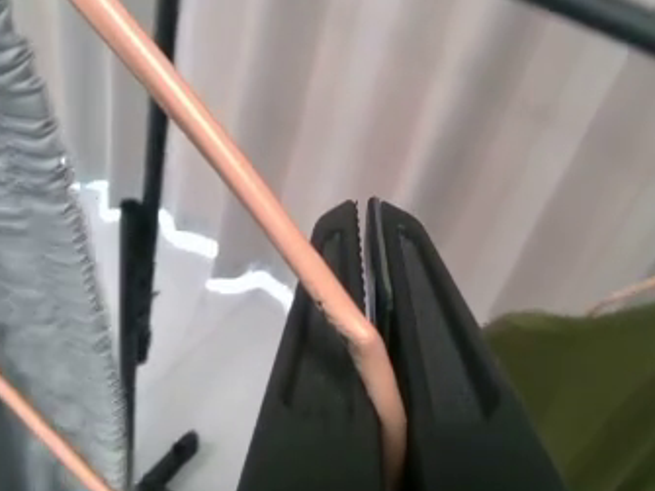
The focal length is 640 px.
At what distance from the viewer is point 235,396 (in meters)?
1.40

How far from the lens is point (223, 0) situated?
49.46 inches

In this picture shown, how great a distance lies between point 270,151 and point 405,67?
38.1cm

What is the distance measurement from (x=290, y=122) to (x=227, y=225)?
1.104 feet

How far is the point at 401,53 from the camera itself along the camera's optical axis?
1132 mm

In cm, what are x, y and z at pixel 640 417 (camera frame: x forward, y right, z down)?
(56.1, 27.3, 15.0)

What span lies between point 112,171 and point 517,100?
1.06m

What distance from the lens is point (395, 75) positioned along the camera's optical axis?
116.0 centimetres

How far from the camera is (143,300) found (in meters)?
0.79

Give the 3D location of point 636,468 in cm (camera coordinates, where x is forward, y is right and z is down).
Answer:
(61.1, 29.4, 21.2)

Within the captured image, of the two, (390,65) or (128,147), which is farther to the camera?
(128,147)

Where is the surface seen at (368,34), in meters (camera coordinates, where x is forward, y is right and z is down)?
(1.147, 0.073, -0.386)

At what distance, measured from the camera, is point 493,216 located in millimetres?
1198

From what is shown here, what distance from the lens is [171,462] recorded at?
4.009ft

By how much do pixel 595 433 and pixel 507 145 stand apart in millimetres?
656

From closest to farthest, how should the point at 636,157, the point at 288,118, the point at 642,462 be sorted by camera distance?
the point at 642,462 → the point at 636,157 → the point at 288,118

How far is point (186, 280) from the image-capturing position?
1605 millimetres

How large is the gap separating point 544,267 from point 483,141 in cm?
26.5

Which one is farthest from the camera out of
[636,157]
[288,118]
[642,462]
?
[288,118]

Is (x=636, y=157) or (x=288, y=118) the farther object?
(x=288, y=118)

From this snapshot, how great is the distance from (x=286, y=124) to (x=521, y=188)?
0.50 metres

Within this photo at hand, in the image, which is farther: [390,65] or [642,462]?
[390,65]

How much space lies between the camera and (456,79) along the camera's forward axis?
1.10m
